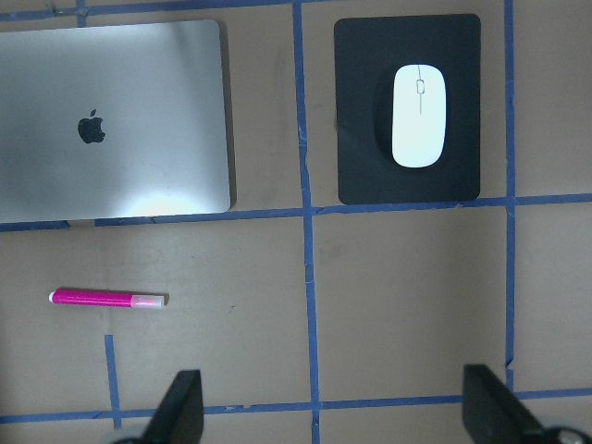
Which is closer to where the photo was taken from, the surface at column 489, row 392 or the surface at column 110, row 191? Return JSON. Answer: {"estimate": "surface at column 489, row 392"}
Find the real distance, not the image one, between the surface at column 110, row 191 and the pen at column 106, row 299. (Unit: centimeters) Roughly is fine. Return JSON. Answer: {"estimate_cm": 13}
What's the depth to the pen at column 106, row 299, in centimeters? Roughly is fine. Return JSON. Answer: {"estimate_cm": 51}
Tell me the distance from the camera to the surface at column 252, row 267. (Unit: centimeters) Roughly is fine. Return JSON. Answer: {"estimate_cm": 51}
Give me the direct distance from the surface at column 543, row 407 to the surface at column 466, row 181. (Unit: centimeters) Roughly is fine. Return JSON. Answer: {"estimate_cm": 30}
